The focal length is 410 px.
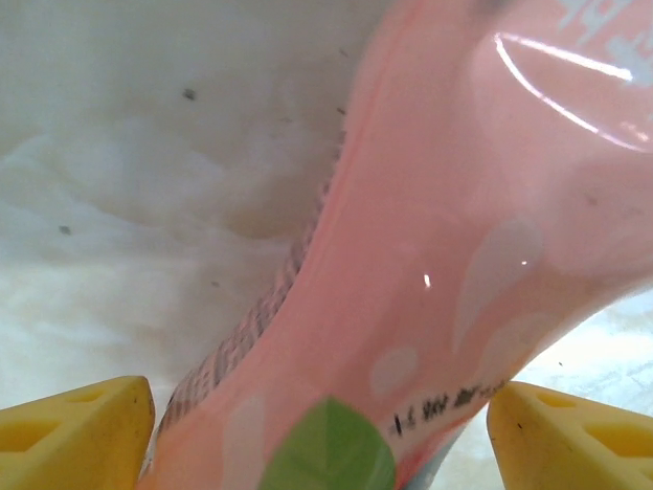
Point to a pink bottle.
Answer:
[440,236]

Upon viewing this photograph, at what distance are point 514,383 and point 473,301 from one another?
0.034 m

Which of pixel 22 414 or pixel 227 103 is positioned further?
pixel 227 103

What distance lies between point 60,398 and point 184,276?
53mm

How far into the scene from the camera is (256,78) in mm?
109

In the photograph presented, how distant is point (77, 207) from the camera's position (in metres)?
0.120

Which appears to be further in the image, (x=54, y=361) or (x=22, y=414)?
(x=54, y=361)

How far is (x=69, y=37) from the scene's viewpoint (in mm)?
108

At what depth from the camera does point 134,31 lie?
0.107m

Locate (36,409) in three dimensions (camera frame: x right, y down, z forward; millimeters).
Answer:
(-52, 30, 72)

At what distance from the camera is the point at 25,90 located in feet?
0.367

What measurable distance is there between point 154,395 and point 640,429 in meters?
0.132

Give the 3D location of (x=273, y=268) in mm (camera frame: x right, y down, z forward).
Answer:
(-16, 7, 123)

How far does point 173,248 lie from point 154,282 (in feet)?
0.043

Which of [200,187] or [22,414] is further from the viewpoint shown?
[200,187]

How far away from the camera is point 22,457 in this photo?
0.189 feet

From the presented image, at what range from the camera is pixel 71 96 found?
0.112 metres

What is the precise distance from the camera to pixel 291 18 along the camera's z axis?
0.105 m
